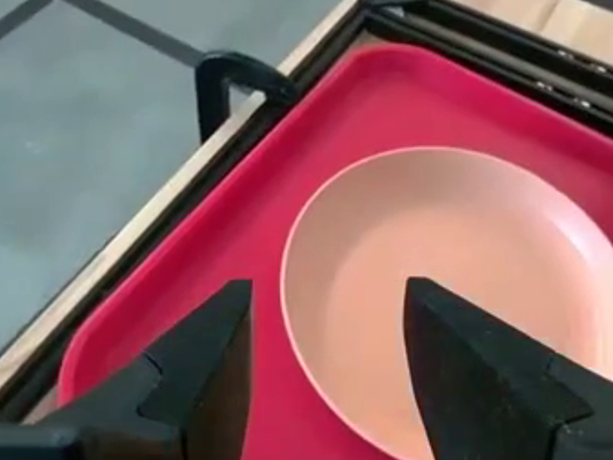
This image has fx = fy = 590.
Is point x=362, y=148 or is point x=137, y=184 the farther one from the camera? Tell me briefly. Between point x=362, y=148 and point x=137, y=184, the one lying at greater depth is point x=137, y=184.
depth from camera for point x=406, y=459
Tell me briefly. Point x=406, y=459 appears at a camera distance of 35.7 cm.
Depth order question: does point x=410, y=97 come after point x=439, y=399 going away from the camera? Yes.
